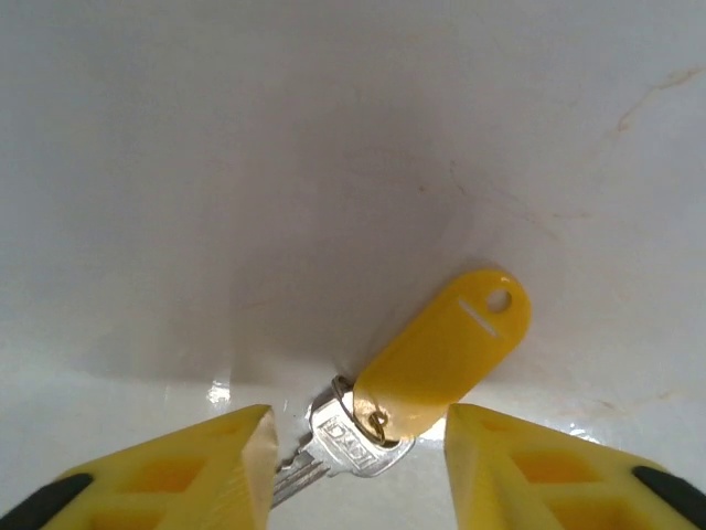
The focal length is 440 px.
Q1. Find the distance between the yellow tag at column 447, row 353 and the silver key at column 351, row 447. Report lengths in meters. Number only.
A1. 0.035

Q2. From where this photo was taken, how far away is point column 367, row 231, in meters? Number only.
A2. 0.095

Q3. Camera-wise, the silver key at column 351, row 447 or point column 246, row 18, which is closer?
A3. point column 246, row 18

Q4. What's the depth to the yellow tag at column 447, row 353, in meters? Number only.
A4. 0.097

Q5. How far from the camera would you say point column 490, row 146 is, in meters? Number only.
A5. 0.090

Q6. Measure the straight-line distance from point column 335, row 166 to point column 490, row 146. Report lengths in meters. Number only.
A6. 0.032

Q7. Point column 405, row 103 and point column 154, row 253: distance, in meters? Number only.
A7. 0.063

